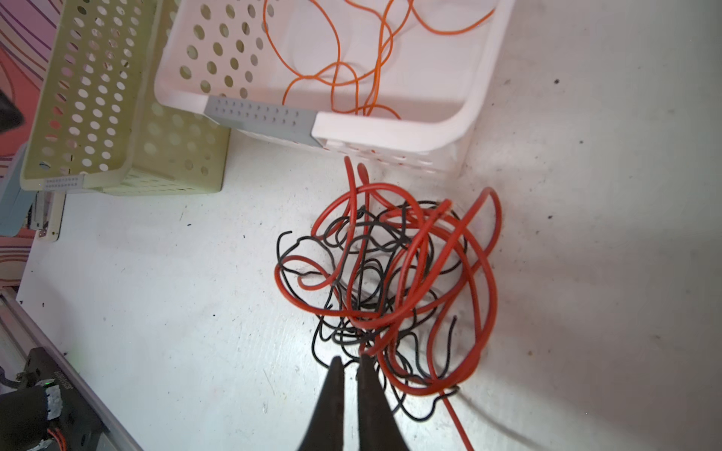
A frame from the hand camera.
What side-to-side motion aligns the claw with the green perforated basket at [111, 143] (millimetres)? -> 296 millimetres left
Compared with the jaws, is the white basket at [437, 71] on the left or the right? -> right
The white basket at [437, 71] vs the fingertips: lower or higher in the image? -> higher
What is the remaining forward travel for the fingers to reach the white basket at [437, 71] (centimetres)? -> roughly 14 centimetres
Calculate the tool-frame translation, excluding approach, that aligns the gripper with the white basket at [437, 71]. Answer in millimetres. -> 66 millimetres right, then 98 millimetres up
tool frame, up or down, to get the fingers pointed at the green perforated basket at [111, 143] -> up
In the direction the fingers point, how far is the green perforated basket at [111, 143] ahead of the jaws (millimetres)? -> roughly 274 millimetres
